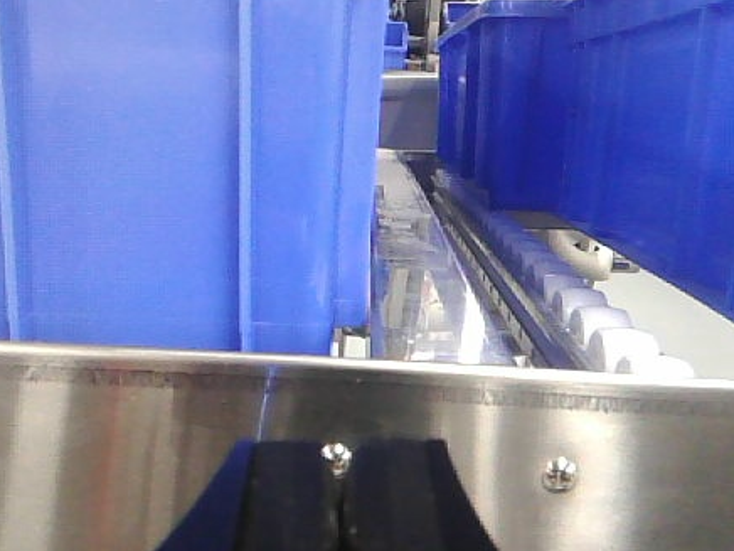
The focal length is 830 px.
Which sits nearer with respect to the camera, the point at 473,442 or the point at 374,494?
the point at 374,494

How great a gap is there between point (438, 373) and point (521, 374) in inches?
0.88

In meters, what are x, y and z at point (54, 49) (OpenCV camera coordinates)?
(-0.085, -0.062, 0.224)

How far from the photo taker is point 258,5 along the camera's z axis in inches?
8.90

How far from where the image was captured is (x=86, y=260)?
24.6 centimetres

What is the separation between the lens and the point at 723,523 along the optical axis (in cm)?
23.5

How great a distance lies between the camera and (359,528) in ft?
0.298

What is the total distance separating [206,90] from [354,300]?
0.081 metres

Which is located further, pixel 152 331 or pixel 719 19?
pixel 719 19

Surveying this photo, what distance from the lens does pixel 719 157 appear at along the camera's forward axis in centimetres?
35.5

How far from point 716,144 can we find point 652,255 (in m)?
0.090

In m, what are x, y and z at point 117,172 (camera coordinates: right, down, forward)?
(-0.072, -0.029, 0.235)

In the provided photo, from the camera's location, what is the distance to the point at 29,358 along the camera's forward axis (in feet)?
0.770

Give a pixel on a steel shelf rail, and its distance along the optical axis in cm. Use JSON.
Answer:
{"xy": [59, 465], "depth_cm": 23.4}

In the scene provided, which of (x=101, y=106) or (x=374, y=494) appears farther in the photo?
(x=101, y=106)

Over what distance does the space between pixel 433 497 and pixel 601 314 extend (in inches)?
13.32

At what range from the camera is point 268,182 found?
0.778ft

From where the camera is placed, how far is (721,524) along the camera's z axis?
23.5 centimetres
